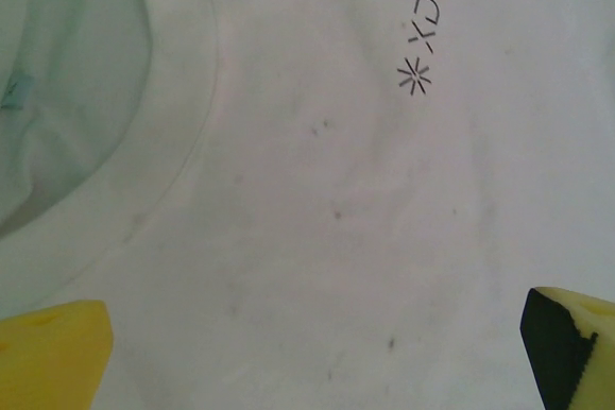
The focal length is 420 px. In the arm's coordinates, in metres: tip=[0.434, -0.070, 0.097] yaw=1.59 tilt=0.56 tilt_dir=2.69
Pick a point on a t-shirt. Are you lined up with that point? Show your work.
T-shirt: at (389, 134)
Spot straight below the gripper: (262, 248)
Gap right in the image ≈ 0.058 m
Gap up in the image ≈ 0.048 m
Image right, in the arm's axes = (cos(yaw), sin(yaw)) = (cos(1.59), sin(1.59)) = (-0.019, 1.000)
Image up, in the arm's axes = (-sin(yaw), cos(yaw)) = (-1.000, -0.019)
Move = gap right × image right + gap up × image up = 0.058 × (-0.019, 1.000) + 0.048 × (-1.000, -0.019) = (-0.049, 0.057) m
New position = tip + move = (0.434, -0.070) + (-0.049, 0.057) = (0.385, -0.013) m
Length of the move = √((-0.049)² + 0.057²) = 0.075 m
Lined up (within 0.02 m)? 0.075 ≥ 0.02, so no
